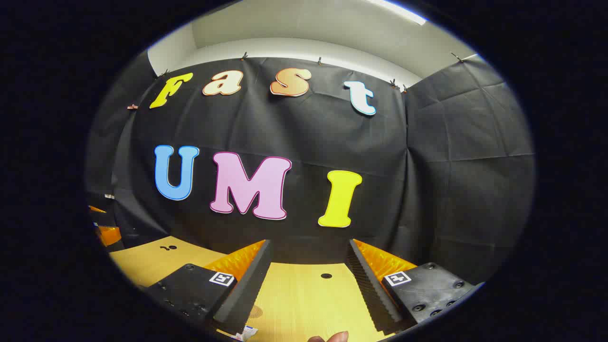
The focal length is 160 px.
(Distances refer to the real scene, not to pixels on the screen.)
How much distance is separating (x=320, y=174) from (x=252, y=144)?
351mm

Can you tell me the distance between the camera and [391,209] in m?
0.715

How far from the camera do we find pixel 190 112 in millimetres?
591

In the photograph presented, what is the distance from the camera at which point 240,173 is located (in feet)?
2.118

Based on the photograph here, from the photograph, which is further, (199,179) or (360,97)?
(360,97)

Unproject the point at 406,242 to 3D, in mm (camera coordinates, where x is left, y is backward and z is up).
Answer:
(-520, -573, -387)

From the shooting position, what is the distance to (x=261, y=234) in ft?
2.131

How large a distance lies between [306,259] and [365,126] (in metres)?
0.860

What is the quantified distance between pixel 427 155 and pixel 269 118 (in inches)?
33.12

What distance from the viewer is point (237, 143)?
2.126 feet

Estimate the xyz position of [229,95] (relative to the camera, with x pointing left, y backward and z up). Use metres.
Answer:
(0.408, -0.636, 0.485)

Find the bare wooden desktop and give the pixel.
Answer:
(304, 299)

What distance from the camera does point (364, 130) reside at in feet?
2.408

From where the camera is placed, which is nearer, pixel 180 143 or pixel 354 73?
pixel 180 143

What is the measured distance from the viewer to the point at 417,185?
63.2 cm

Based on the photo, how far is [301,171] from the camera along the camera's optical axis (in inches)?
26.84

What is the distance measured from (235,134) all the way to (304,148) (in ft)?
1.116
